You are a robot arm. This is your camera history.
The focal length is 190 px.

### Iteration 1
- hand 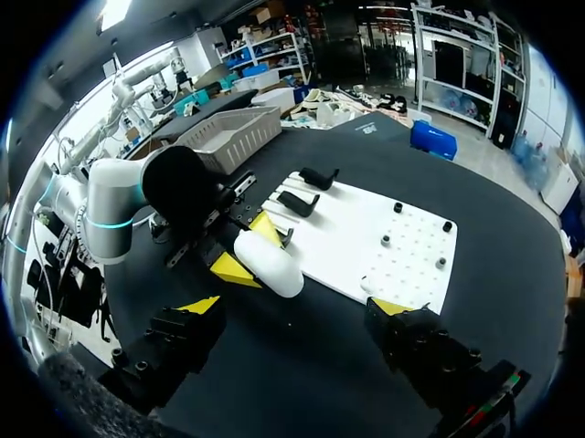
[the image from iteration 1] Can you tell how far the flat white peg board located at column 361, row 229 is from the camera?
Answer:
247 millimetres
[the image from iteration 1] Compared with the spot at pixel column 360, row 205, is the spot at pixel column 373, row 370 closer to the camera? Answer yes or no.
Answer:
Yes

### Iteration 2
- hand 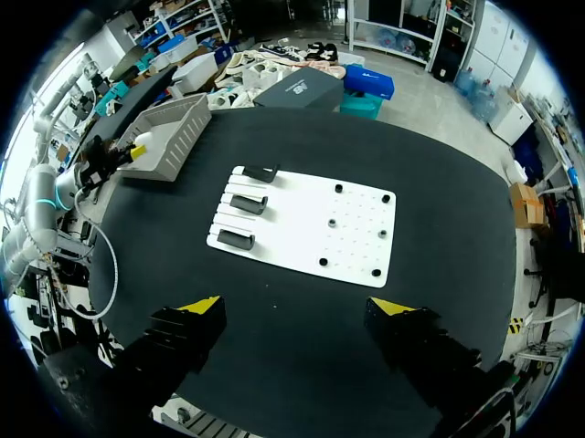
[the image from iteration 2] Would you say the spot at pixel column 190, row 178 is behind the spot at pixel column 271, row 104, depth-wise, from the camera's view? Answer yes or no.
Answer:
No
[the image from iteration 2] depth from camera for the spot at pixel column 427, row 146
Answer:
325 millimetres
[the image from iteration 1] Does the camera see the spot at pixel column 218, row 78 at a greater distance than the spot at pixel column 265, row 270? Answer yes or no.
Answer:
Yes
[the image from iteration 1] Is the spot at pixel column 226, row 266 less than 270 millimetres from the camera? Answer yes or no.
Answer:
Yes
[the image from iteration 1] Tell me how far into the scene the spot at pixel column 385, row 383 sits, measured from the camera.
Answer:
137 millimetres
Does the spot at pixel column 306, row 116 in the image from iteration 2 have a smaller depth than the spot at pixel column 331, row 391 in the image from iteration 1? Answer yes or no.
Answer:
No
